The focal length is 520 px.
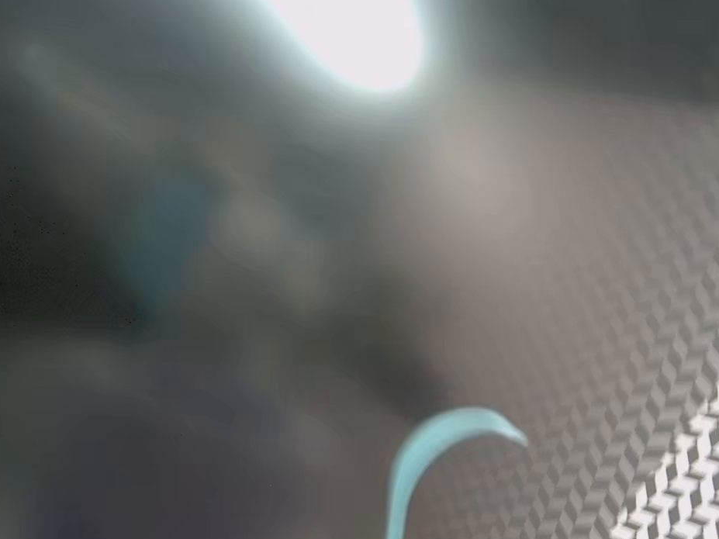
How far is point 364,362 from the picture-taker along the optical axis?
0.567ft

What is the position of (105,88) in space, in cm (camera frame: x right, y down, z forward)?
(-4.6, -3.0, 9.6)

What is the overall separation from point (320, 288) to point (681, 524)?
0.808 metres

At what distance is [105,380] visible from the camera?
0.118 meters

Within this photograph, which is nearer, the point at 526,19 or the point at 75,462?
the point at 75,462

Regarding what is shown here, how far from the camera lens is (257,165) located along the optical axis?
121 millimetres

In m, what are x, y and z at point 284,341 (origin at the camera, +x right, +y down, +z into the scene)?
(-0.022, 0.021, 0.150)

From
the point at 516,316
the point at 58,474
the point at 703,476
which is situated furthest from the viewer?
the point at 703,476

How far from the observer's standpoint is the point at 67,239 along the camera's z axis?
0.331 feet

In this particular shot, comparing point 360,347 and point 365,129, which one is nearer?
point 365,129

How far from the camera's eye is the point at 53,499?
0.405 ft

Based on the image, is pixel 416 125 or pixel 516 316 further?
pixel 516 316

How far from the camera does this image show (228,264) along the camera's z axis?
0.418ft

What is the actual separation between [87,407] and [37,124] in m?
0.062

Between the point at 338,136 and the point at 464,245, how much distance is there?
64mm

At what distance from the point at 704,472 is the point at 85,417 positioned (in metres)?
0.856

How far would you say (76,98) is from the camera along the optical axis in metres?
0.093

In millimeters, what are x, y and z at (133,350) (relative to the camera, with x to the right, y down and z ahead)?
(-54, 19, 120)

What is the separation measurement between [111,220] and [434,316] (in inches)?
4.46

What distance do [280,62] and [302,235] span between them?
0.040 m

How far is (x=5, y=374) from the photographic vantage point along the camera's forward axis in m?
0.103

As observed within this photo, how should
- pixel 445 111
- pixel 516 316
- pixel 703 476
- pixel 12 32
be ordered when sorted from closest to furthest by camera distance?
pixel 12 32
pixel 445 111
pixel 516 316
pixel 703 476

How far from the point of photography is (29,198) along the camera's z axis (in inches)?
3.71
